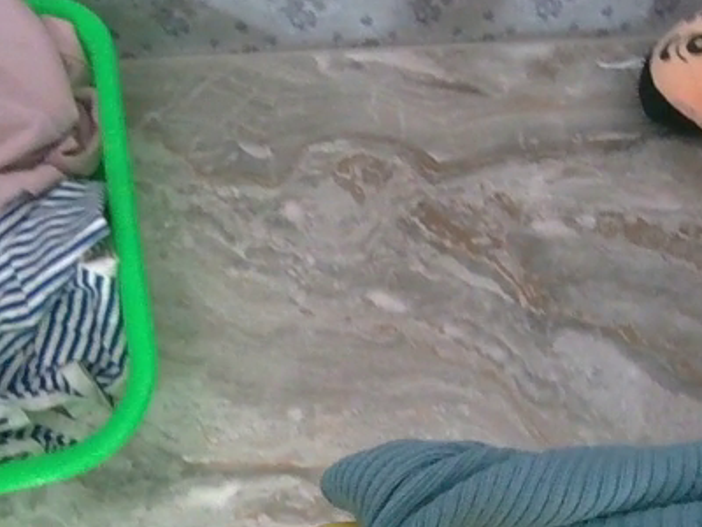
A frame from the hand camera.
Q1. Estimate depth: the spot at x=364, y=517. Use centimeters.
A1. 8.4 centimeters

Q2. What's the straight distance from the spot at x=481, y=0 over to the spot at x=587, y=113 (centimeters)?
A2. 14.1 centimeters

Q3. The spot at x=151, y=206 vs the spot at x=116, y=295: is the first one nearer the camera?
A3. no

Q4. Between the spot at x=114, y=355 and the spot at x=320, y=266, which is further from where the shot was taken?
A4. the spot at x=320, y=266

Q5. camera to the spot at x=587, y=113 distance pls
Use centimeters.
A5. 62.9 centimeters

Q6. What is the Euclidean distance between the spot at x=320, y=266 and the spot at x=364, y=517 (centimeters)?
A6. 47.9 centimeters

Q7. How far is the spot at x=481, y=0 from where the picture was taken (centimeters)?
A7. 63.7 centimeters

